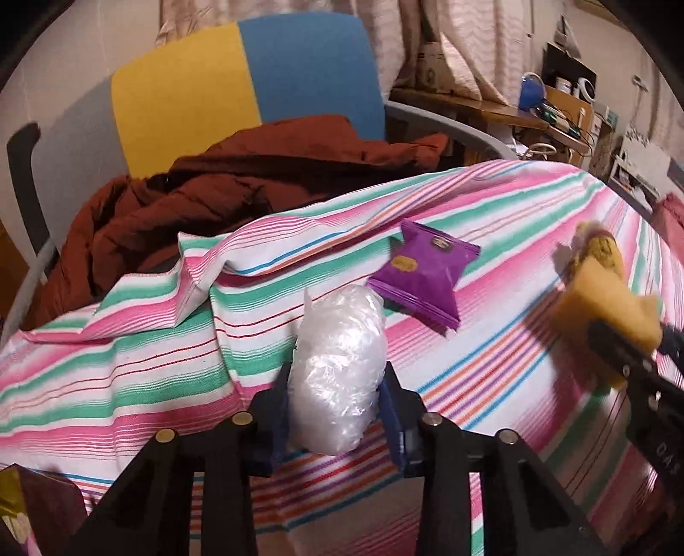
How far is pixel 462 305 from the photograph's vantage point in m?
0.146

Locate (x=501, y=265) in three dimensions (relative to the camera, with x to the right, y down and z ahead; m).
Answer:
(0.122, -0.024, 0.165)

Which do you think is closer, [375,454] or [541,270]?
[375,454]

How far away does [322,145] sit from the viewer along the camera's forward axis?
0.937 feet

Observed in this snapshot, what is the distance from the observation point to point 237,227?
295 mm

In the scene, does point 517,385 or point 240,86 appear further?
point 240,86

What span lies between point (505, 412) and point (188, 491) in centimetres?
13.8

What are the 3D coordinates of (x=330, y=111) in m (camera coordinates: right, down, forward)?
(-0.014, -0.514, 0.589)

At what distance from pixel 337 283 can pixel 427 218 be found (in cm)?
10.0

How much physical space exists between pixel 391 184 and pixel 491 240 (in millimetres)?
111

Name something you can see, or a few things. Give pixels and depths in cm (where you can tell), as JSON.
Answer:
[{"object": "purple snack packet", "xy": [421, 273], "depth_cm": 13.3}, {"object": "sponge", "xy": [598, 308]}, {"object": "dark red box", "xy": [42, 500]}, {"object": "crumpled clear plastic bag", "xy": [337, 368]}, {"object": "rust-brown jacket", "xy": [222, 188], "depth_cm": 26.8}, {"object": "yellow-and-blue chair", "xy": [239, 85], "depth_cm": 46.2}]

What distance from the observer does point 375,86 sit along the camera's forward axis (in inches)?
22.92

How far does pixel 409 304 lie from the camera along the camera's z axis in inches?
5.48

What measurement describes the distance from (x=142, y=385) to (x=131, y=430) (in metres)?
0.029

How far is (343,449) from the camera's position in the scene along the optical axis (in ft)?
0.297

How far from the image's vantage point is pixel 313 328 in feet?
0.342

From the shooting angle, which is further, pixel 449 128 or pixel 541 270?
pixel 449 128

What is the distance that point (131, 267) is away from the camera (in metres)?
0.251
